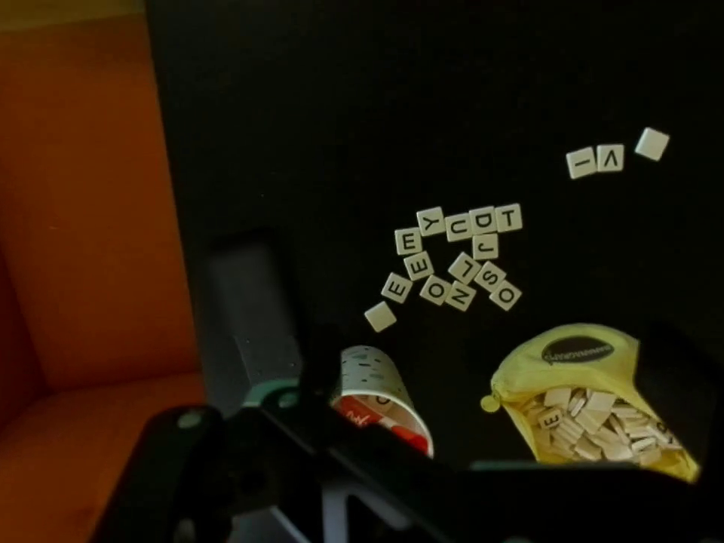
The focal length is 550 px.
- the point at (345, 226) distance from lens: 16.0 in
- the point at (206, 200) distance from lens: 15.9 in
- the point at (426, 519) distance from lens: 2.9 in
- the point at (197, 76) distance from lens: 15.2 in
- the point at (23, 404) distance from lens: 32.4 in
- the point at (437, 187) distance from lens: 15.7 in
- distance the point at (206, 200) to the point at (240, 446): 12.5 in
